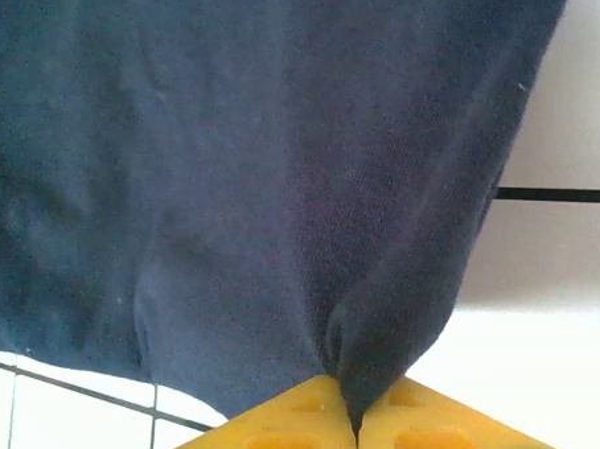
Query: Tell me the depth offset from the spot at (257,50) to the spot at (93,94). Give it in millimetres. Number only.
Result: 51
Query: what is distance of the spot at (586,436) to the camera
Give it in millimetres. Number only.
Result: 143
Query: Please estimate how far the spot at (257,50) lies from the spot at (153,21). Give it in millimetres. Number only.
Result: 60
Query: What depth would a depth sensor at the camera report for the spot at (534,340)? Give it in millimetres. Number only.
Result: 152
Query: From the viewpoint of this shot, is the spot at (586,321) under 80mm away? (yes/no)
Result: no
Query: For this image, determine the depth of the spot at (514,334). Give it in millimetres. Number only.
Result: 155
